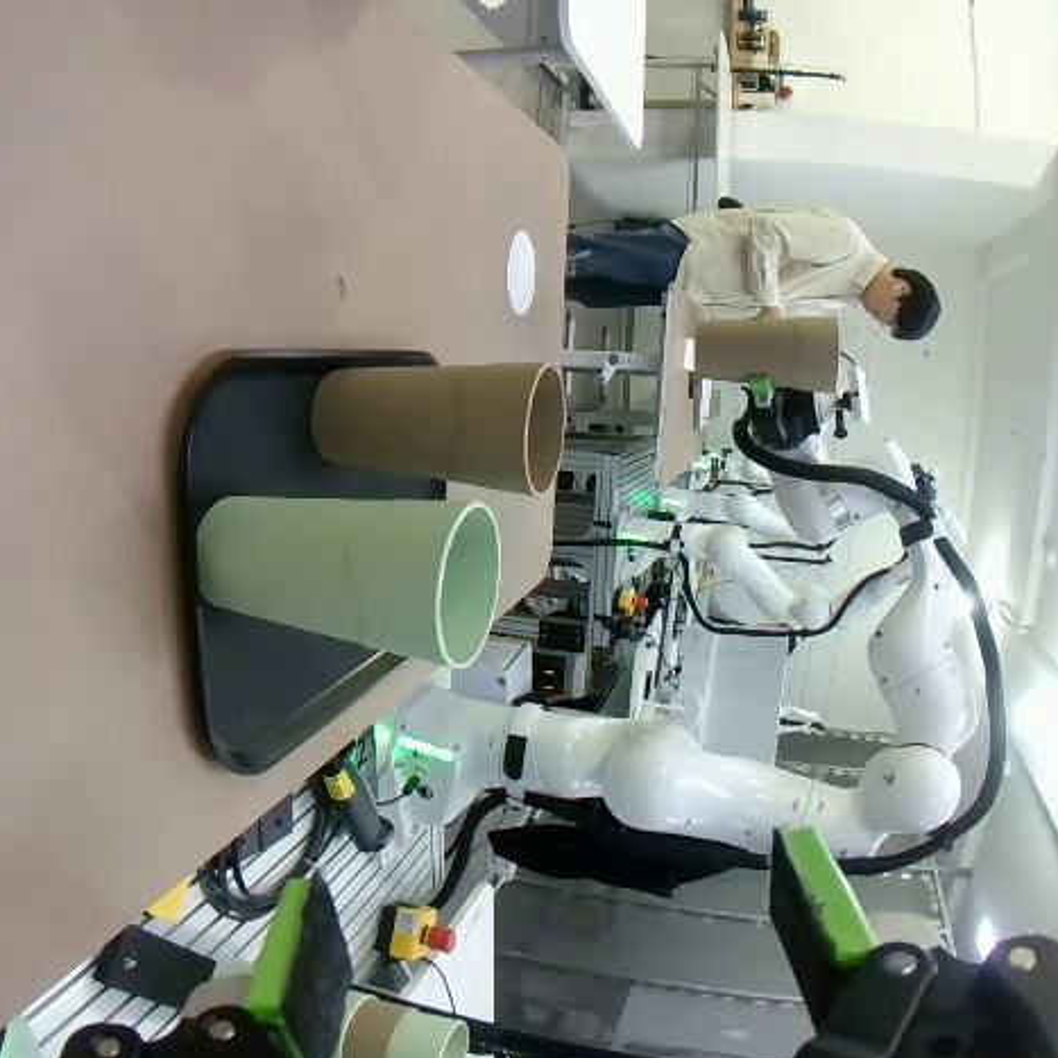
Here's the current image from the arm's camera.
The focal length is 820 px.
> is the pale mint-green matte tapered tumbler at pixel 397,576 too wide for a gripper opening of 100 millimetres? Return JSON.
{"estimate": false}
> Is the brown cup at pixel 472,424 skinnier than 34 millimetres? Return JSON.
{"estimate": false}
